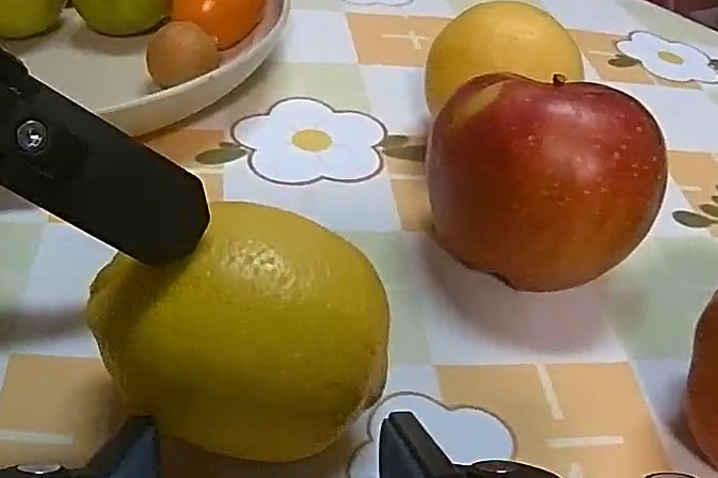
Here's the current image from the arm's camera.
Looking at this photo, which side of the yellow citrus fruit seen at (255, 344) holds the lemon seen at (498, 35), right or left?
Right.

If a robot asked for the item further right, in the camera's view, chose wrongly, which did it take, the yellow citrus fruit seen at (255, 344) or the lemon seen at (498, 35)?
The yellow citrus fruit.

